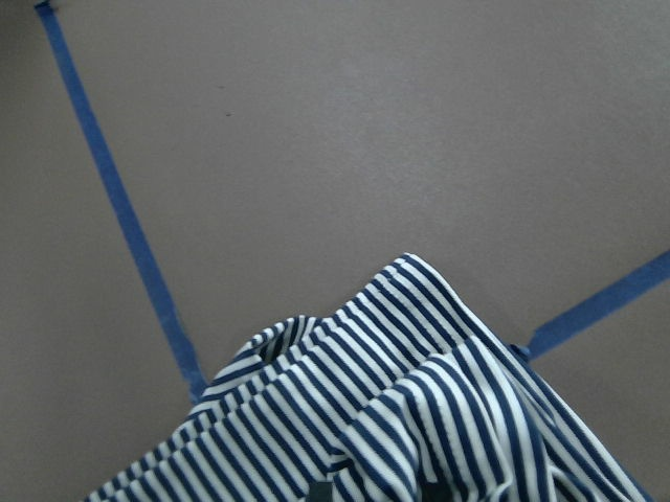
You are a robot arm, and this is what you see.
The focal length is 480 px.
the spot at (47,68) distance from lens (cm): 30.9
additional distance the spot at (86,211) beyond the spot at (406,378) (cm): 8.5
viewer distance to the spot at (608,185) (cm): 22.5
